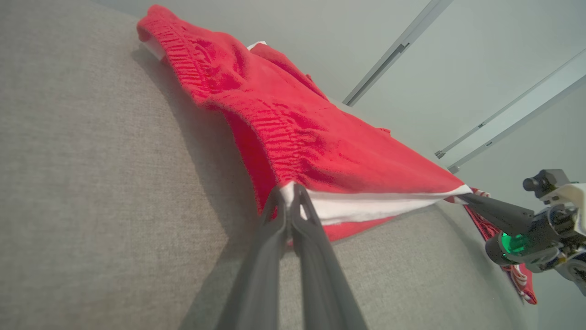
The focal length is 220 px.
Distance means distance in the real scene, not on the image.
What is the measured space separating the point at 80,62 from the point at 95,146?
70 millimetres

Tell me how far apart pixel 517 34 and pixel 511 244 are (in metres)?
0.938

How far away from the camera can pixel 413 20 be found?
629 mm

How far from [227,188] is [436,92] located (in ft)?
3.505

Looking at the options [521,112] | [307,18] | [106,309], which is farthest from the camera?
[521,112]

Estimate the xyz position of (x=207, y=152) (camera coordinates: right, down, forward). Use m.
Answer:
(-0.055, -0.015, 0.141)

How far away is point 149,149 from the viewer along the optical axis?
4.75 inches

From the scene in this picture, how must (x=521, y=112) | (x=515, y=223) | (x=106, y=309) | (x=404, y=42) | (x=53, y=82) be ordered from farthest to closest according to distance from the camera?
1. (x=521, y=112)
2. (x=404, y=42)
3. (x=515, y=223)
4. (x=53, y=82)
5. (x=106, y=309)

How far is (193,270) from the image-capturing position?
99mm

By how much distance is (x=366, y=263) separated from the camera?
0.539 feet

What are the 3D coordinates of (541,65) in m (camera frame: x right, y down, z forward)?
(1.123, -0.504, 0.947)

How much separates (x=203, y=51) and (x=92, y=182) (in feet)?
0.341

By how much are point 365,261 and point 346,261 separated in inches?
0.79

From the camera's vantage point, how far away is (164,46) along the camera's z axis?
0.141m

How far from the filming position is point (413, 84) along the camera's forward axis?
842 millimetres

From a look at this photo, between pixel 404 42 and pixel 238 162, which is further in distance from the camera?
pixel 404 42

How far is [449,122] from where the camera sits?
1.131m

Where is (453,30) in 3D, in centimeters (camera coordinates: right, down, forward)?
(51.2, -46.6, 69.3)

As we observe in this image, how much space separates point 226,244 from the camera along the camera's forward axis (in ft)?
0.373

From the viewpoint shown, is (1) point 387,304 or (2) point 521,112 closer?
(1) point 387,304

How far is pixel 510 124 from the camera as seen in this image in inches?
44.64

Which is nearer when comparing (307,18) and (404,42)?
(307,18)

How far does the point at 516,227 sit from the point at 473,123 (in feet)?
3.994
